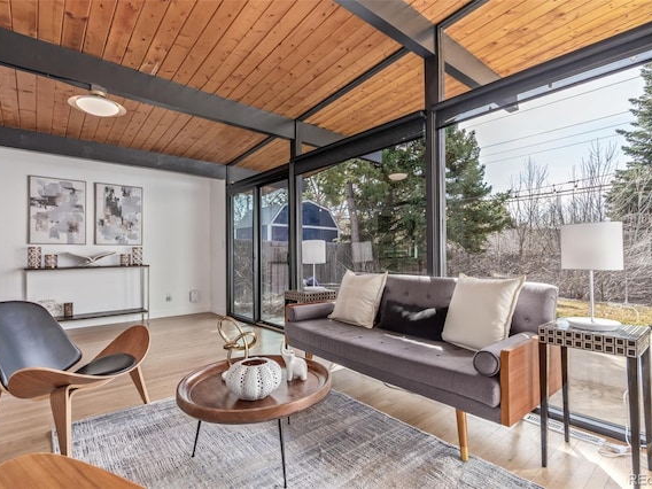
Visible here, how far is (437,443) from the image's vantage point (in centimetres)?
196

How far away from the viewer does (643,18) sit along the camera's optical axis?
2283mm

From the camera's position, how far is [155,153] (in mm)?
5691

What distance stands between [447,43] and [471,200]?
4.38ft

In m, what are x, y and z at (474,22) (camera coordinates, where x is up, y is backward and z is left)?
(1.72, -2.65, -1.15)

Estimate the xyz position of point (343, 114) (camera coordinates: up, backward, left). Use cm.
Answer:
(153, -407, -21)

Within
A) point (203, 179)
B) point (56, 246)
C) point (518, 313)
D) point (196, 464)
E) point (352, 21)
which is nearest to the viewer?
point (196, 464)

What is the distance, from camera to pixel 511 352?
1.68 m

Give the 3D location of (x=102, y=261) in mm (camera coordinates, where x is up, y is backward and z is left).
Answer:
(-255, -5449, 3429)

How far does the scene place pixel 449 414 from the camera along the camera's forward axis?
2.32 meters

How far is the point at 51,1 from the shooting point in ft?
7.85

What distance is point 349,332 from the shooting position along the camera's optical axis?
2.76 metres

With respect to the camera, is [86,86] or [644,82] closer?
[644,82]

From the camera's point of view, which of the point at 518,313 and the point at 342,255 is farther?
the point at 342,255

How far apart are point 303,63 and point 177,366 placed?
3.14 meters

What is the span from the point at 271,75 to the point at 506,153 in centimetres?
229

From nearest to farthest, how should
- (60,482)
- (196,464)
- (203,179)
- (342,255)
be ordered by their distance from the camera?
(60,482)
(196,464)
(342,255)
(203,179)

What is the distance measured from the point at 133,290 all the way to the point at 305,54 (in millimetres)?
4685

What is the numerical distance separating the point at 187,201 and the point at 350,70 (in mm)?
4149

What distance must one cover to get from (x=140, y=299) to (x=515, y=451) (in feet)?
18.7

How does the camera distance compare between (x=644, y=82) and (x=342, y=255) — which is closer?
(x=644, y=82)

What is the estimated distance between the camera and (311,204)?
4.47 m

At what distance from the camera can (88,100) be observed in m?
2.91
